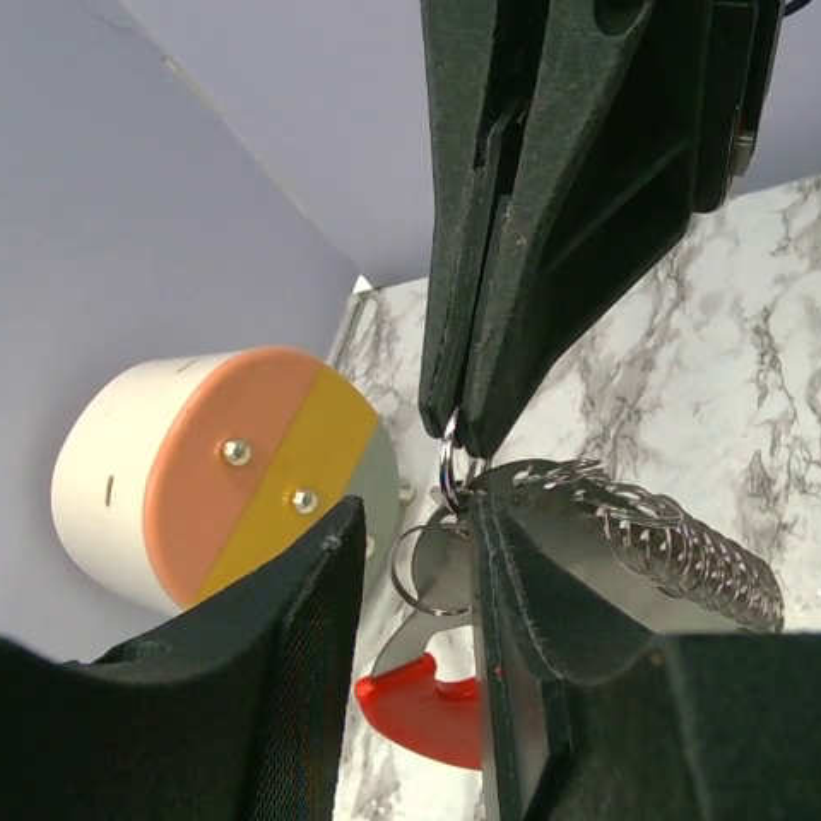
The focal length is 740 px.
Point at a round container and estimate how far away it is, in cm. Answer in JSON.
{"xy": [221, 443], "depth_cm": 54.1}
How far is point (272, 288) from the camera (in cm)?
88.6
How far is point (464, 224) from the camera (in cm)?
13.6
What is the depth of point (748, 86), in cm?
15.8
